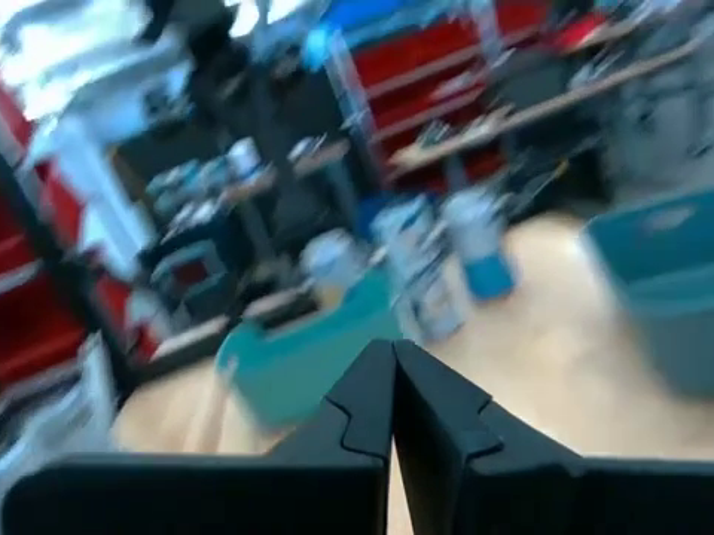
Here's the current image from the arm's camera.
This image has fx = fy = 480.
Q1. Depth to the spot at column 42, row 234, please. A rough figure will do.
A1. 27 inches or so.

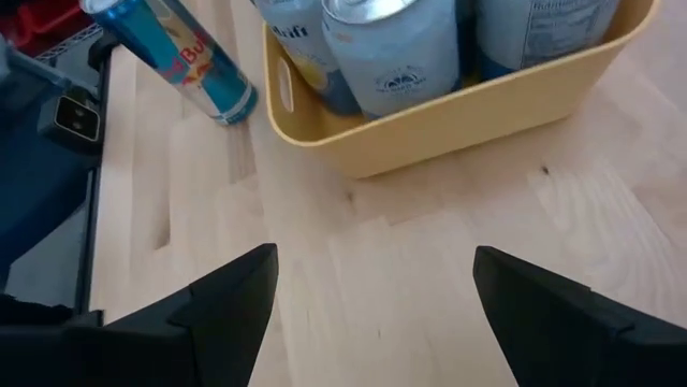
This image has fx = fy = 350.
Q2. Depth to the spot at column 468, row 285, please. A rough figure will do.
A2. 8 inches or so.

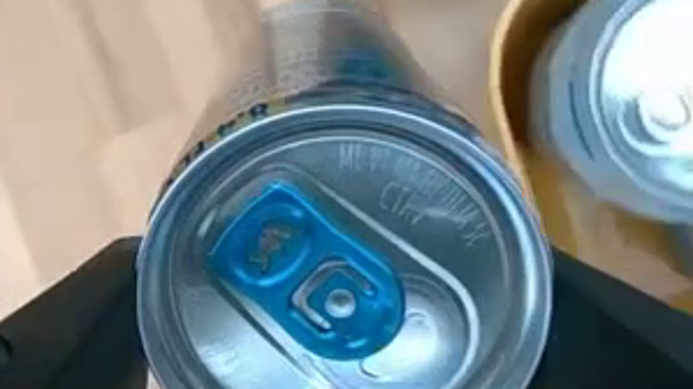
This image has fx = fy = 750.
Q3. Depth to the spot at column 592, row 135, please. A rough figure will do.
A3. 7 inches or so.

